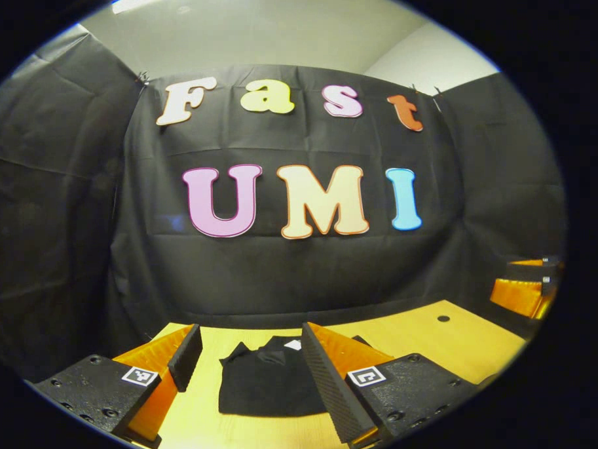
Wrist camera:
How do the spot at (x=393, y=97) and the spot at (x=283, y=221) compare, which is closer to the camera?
spot at (x=283, y=221)

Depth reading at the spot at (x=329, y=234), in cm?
72.7

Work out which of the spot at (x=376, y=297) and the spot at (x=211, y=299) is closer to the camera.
spot at (x=211, y=299)

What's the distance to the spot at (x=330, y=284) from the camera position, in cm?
73.8

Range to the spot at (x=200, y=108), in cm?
69.0

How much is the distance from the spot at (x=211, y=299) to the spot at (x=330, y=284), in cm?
44.8

